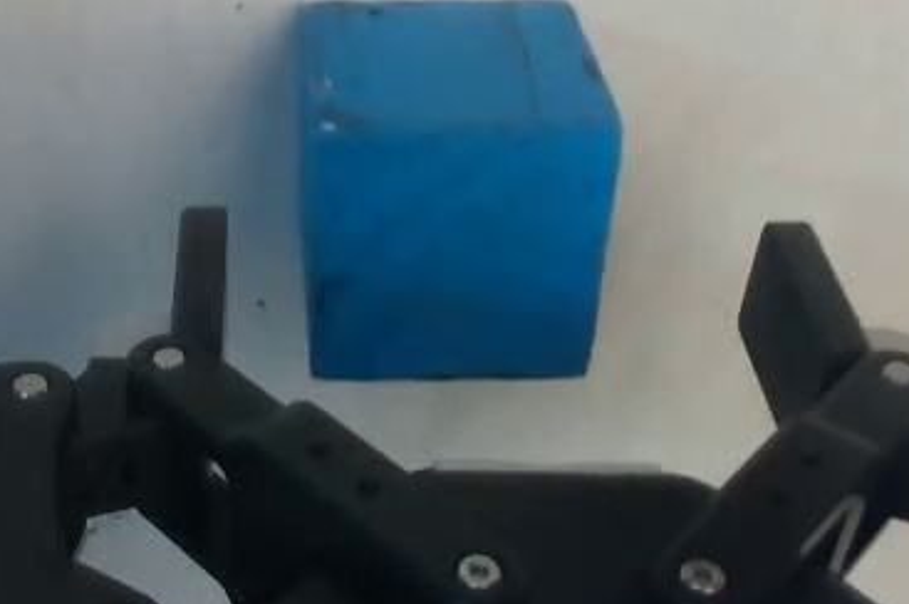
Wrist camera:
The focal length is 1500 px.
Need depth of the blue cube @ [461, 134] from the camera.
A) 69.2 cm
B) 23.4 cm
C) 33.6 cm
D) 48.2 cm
B)
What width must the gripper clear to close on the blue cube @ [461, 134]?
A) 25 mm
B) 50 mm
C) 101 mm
B)
